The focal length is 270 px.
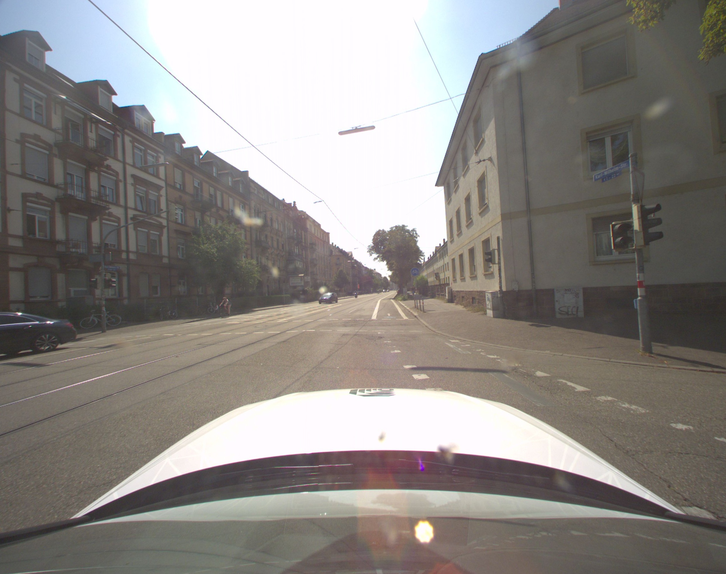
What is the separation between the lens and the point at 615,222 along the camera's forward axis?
19.2ft

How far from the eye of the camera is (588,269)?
31.6 feet

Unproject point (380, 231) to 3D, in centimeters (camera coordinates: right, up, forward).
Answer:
(232, 1022, 5256)

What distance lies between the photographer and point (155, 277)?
80.9 feet

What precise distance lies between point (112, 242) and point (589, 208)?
30122mm

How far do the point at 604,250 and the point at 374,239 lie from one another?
132 ft

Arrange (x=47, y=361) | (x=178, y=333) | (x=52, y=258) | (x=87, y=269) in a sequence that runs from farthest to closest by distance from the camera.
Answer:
(x=87, y=269) → (x=52, y=258) → (x=178, y=333) → (x=47, y=361)

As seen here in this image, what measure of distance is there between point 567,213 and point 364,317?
10.1m

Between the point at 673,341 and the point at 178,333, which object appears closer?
the point at 673,341

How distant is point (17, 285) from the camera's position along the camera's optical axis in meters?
15.7

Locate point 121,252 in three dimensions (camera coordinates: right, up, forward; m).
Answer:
(-19.55, 2.59, 21.56)

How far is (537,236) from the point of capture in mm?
10300

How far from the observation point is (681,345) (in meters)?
5.82

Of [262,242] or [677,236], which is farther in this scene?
[262,242]

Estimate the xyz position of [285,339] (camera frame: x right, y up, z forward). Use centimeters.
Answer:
(-270, -177, 894)

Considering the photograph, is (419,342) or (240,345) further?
(240,345)

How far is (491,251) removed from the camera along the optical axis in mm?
10879

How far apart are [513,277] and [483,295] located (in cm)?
312

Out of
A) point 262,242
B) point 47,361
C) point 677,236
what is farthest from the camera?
point 262,242

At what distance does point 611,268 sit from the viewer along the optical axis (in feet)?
30.6

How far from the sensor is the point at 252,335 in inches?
420

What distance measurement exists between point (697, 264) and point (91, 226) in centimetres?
3244

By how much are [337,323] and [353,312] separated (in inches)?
242
